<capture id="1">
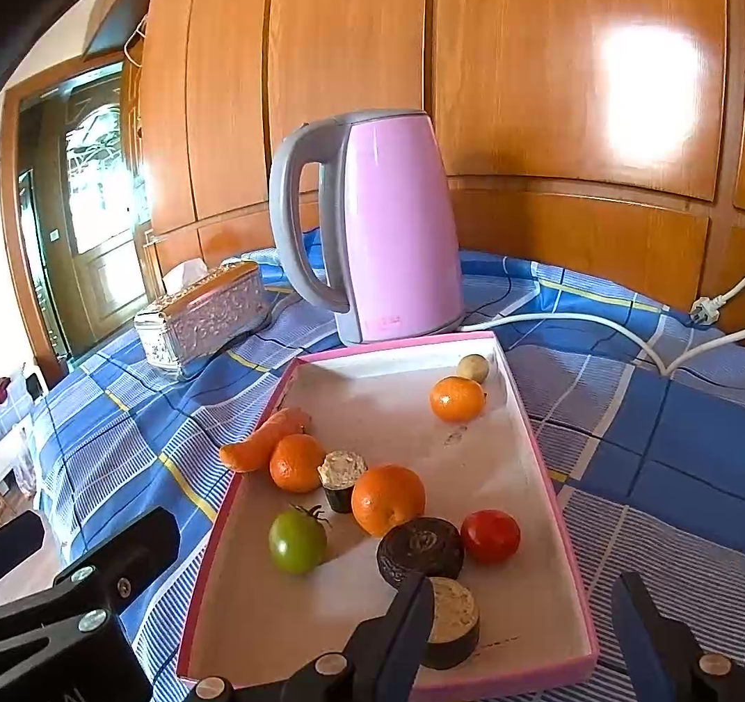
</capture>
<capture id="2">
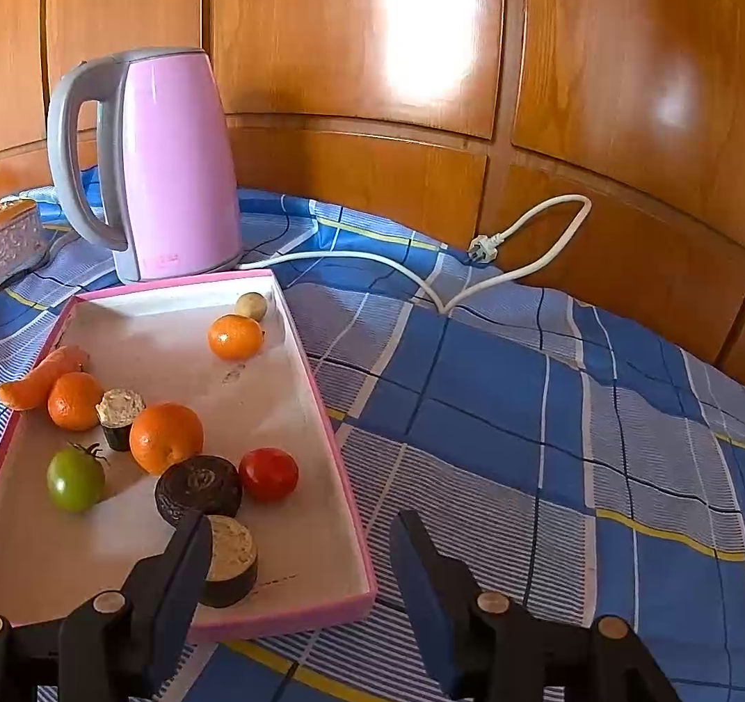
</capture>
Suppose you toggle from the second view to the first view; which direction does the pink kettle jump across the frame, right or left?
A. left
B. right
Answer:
B
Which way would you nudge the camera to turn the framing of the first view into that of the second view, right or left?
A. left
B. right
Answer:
B
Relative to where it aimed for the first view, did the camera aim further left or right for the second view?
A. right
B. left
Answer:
A
